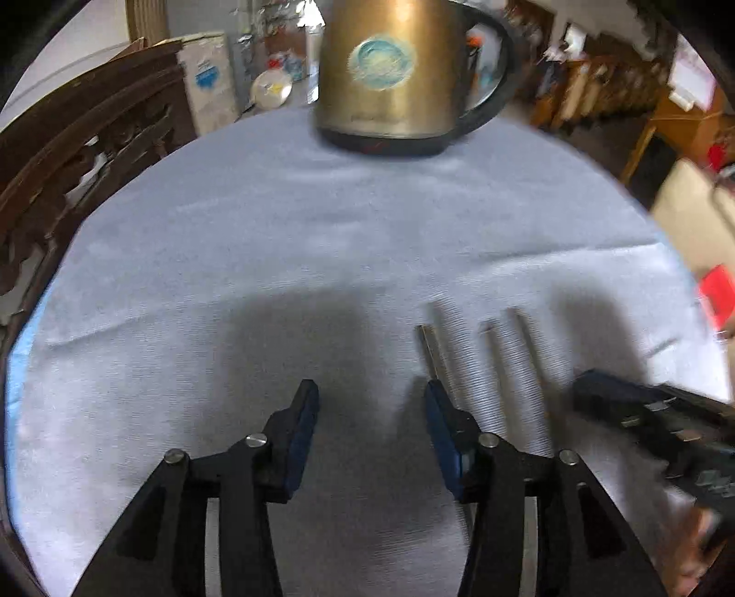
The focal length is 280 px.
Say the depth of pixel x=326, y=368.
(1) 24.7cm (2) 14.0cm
2
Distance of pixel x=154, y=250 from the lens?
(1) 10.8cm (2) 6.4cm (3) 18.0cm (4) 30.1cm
3
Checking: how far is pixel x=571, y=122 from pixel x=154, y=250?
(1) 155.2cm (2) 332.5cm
2
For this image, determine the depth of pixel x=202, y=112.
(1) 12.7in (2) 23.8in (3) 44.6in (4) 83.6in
3
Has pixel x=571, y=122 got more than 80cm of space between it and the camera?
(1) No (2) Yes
2
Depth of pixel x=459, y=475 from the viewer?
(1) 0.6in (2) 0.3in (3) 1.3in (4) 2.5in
4
